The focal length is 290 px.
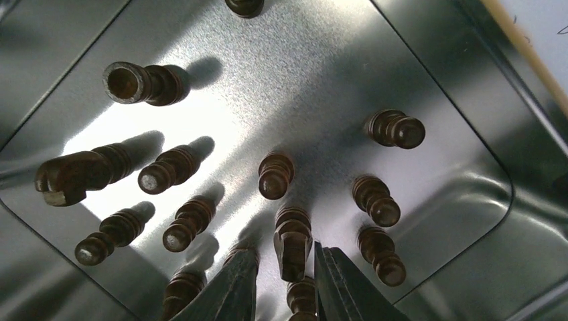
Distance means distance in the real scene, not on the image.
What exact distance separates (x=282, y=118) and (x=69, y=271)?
0.129m

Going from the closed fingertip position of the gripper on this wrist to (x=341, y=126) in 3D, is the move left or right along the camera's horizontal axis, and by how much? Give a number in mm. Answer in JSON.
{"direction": "right", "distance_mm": 23}

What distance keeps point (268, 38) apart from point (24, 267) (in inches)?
6.24

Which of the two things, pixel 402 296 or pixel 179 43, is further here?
pixel 402 296

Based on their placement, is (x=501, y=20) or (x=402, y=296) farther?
(x=402, y=296)

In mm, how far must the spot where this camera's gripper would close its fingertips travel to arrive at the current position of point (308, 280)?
51

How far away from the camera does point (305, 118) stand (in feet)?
0.416

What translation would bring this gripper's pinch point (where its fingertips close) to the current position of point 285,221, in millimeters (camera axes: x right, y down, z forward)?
(-2, -9, 27)

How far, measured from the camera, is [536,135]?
128 mm

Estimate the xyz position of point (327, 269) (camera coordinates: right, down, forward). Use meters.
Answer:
(0.011, 0.029, 0.079)

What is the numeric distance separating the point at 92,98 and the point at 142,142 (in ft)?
0.091

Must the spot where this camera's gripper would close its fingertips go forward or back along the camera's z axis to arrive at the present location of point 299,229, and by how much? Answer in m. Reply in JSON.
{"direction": "forward", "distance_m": 0.019}

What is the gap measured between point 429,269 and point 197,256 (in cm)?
11.4

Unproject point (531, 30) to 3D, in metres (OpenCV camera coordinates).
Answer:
(0.104, -0.056, 0.120)

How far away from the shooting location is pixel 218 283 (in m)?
0.069

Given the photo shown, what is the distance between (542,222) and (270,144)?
0.402 ft

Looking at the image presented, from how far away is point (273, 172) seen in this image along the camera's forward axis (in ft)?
0.349

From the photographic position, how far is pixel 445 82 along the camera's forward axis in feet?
0.404

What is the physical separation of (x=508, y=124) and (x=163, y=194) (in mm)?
161

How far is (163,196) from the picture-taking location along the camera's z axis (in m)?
0.135

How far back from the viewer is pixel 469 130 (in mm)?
127

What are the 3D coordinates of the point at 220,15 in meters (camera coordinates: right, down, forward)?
(-0.027, -0.060, 0.117)

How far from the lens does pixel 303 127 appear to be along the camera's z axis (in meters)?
0.128

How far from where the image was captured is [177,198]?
135mm
